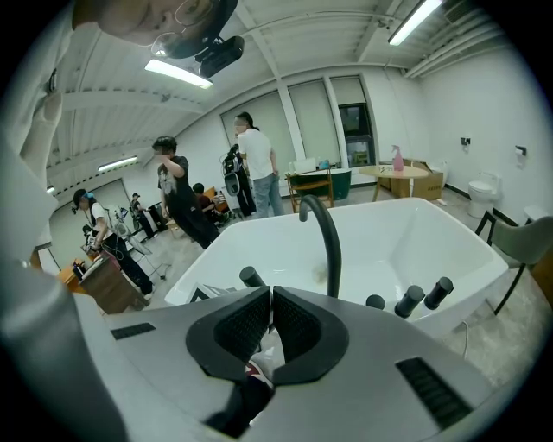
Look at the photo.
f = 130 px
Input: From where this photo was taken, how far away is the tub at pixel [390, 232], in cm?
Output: Along the camera's viewing axis, the tub at pixel [390, 232] is 72.1 cm out.
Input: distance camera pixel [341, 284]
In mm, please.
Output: The distance from the camera to pixel [341, 284] is 765 mm.
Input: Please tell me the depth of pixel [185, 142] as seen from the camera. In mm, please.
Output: Pixel [185, 142] lies at roughly 2892 mm from the camera.
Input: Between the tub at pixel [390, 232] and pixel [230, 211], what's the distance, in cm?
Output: Taking depth into account, the tub at pixel [390, 232] and pixel [230, 211] are 314.1 cm apart.
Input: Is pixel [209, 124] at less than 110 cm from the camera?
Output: no
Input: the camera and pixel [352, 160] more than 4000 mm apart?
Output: no
